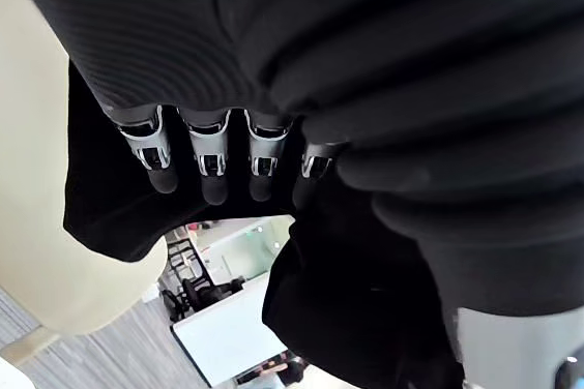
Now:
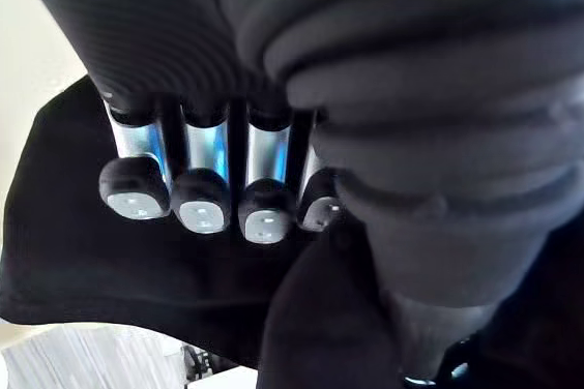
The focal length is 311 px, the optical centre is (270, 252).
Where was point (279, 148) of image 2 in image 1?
moved
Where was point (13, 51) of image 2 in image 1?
out of view
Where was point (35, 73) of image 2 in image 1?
out of view
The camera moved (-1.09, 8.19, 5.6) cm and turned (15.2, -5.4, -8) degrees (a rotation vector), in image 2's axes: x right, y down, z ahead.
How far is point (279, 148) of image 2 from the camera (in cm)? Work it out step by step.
In image 1: it moved, so can't triangulate
Estimated depth ≈ 9.6 cm
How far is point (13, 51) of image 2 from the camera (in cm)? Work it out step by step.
In image 1: out of view, so can't triangulate
Estimated depth ≈ 23.8 cm
